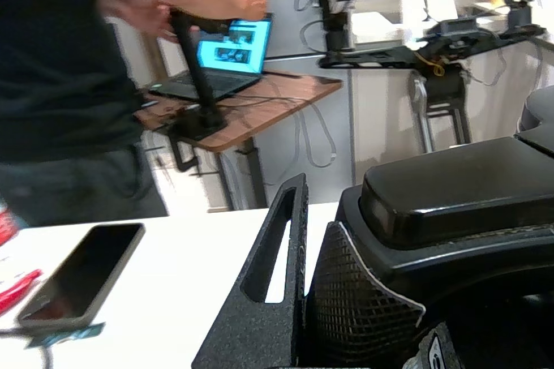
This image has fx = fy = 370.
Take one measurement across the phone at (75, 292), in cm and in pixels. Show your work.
Actual size: about 16.6 cm
Edge pixels: (44, 330), (134, 223)
Size in the image = sqrt((134 - 44)^2 + (330 - 223)^2) = 140 px
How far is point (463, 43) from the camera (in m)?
1.161
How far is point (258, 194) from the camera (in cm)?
142.4
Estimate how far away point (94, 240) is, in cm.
46.4
